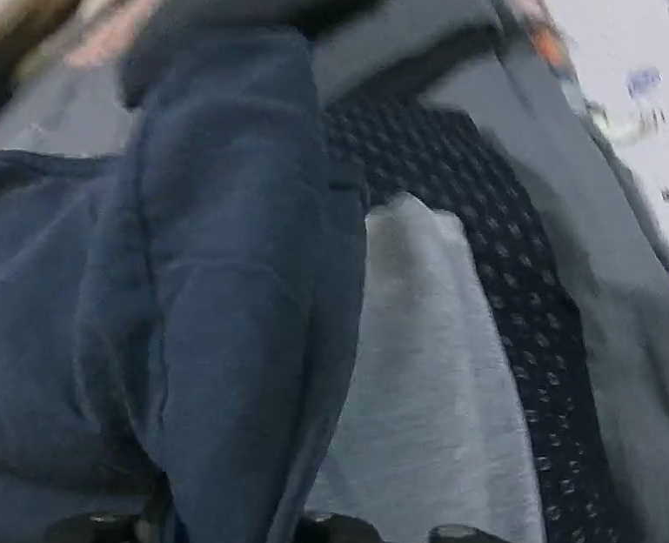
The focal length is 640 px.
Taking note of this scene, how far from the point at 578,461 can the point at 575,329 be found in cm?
6.2

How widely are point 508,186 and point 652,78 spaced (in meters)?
0.206

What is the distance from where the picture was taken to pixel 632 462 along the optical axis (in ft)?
0.759

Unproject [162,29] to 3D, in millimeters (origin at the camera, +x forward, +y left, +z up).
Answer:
(499, 135, 204)

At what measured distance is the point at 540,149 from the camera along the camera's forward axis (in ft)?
1.224

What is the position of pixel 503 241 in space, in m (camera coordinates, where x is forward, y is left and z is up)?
(0.278, -0.074, 0.014)

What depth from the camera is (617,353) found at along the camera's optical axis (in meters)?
0.265

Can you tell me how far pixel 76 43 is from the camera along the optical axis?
1.249 meters

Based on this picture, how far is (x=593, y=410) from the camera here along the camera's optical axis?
0.235 meters

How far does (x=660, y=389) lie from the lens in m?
0.252

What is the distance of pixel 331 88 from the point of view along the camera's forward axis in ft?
1.501

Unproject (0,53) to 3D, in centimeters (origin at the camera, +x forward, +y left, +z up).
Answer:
(127.9, 73.3, 51.8)

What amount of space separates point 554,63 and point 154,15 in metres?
0.337

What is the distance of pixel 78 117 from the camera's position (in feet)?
3.065

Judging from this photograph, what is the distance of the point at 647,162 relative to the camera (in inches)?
14.76
